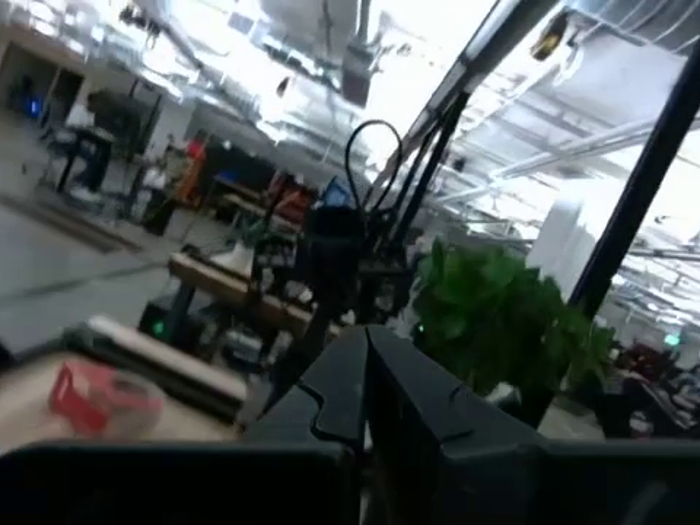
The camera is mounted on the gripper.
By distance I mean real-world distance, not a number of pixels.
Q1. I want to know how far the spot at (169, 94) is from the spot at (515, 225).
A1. 14.2 ft

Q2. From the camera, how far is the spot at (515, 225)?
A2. 17.7 ft

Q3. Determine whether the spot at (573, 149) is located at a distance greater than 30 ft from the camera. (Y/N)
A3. N

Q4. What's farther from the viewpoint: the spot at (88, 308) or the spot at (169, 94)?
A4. The spot at (169, 94)

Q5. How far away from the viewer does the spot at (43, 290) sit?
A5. 10.1 ft

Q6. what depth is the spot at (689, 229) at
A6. 15.5 ft

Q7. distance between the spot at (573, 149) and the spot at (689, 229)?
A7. 4.7 ft

